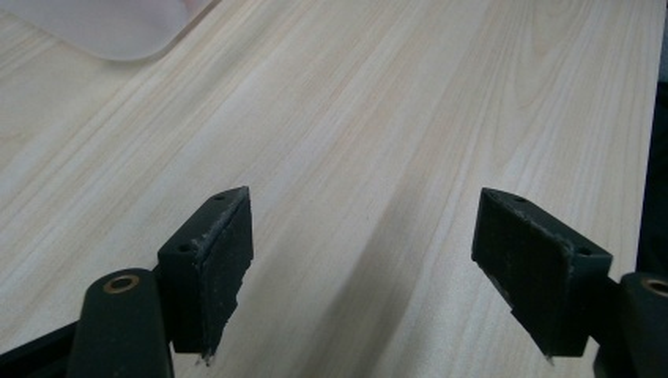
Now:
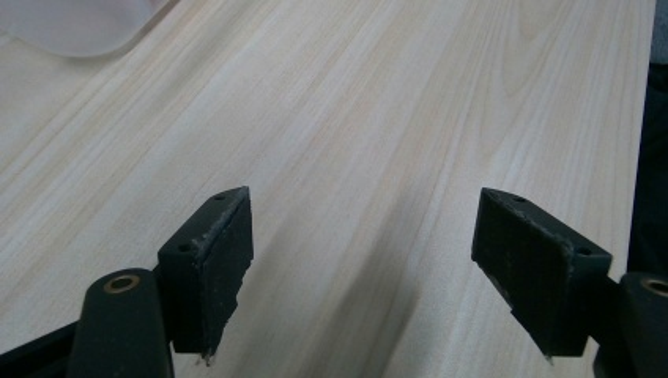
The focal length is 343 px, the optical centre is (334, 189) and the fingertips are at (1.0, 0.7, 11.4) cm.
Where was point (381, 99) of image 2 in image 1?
[399, 108]
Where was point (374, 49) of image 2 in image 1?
[393, 61]
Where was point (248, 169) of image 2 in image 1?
[273, 170]
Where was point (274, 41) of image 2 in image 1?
[299, 50]
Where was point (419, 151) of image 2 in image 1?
[435, 159]
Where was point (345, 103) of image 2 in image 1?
[366, 110]
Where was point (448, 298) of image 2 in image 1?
[461, 299]
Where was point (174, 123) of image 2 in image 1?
[204, 124]
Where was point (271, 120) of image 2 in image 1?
[296, 124]
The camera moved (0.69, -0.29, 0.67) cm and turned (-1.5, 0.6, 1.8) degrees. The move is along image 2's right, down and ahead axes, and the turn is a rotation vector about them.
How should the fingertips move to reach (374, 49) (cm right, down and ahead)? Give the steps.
Match in image 1: (393, 61)
Lens distortion: small
Without the rotation = (393, 61) rotated by (1.5, -0.6, -1.8) degrees = (386, 49)
Shift in x = 386 − 374 = 12 px
Pixels from centre = 386 − 334 = 52 px
Depth = (focal length × move right − pixels from centre × move ahead) ÷ shift = (343 × 0.69 − 52 × 0.67) ÷ 12 = (236.67 − 34.84) ÷ 12 = 201.83 ÷ 12 = 16.8 cm
Right of the camera = (x − centre x) × depth ÷ focal length = (374 − 334) × 16.8 ÷ 343 = 2.0 cm
Down from the camera = (y − centre y) × depth ÷ focal length = (49 − 189) × 16.8 ÷ 343 = -6.9 cm
From the fingertips = (right, down, depth) − fingertips = (2.0, -6.9, 16.8) − (1.0, 0.7, 11.4) = (1.0, -7.6, 5.4) cm
Between the fingers? no
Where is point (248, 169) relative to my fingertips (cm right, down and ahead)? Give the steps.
Match in image 1: (273, 170)
Lens distortion: small
Without the rotation = (273, 170) rotated by (1.5, -0.6, -1.8) degrees = (268, 163)
Shift in x = 268 − 248 = 20 px
Pixels from centre = 268 − 334 = -66 px
Depth = (focal length × move right − pixels from centre × move ahead) ÷ shift = (343 × 0.69 − (-66) × 0.67) ÷ 20 = (236.67 − (-44.22)) ÷ 20 = 280.89 ÷ 20 = 14.0 cm
Right of the camera = (x − centre x) × depth ÷ focal length = (248 − 334) × 14.0 ÷ 343 = -3.5 cm
Down from the camera = (y − centre y) × depth ÷ focal length = (169 − 189) × 14.0 ÷ 343 = -0.8 cm
From the fingertips = (right, down, depth) − fingertips = (-3.5, -0.8, 14.0) − (1.0, 0.7, 11.4) = (-4.5, -1.5, 2.6) cm
Between the fingers? no
